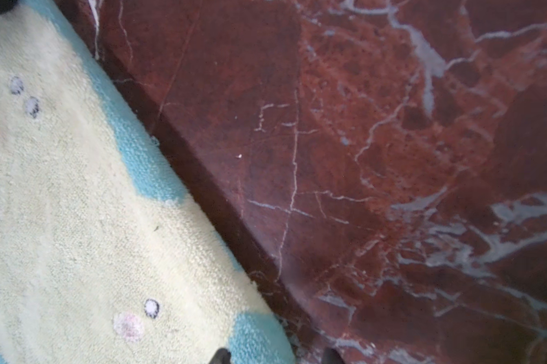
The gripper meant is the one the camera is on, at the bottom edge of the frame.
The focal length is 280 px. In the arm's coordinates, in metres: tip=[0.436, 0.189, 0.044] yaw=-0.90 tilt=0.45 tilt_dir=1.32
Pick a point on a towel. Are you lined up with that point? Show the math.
Towel: at (75, 289)
Where the gripper would land: (290, 313)
Offset right in the picture ≈ -0.117 m
Offset up in the picture ≈ 0.000 m
Picture right, in the arm's axes = (cos(yaw), sin(yaw)) = (cos(-0.90), sin(-0.90)) = (0.622, -0.783)
Picture up, in the arm's axes = (-sin(yaw), cos(yaw)) = (0.783, 0.622)
Move = offset right × picture right + offset up × picture up = -0.117 × (0.622, -0.783) + 0.000 × (0.783, 0.622) = (-0.073, 0.092) m
Goal = tip + move = (0.436, 0.189) + (-0.073, 0.092) = (0.363, 0.281) m
Length of the move = √((-0.073)² + 0.092²) = 0.117 m
Lined up (within 0.02 m)? 0.117 ≥ 0.02, so no
